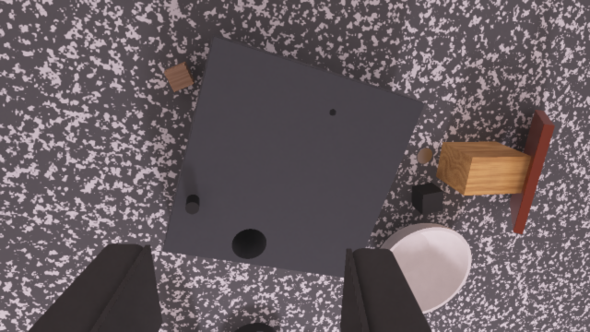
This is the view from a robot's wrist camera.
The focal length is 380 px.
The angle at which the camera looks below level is 66°.
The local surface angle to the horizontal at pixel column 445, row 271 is 58°.
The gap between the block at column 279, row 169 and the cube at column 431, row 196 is 0.078 meters.
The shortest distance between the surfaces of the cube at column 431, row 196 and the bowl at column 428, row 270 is 0.011 meters.
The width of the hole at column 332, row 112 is 0.007 meters.
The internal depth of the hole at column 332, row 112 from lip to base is 0.004 meters.
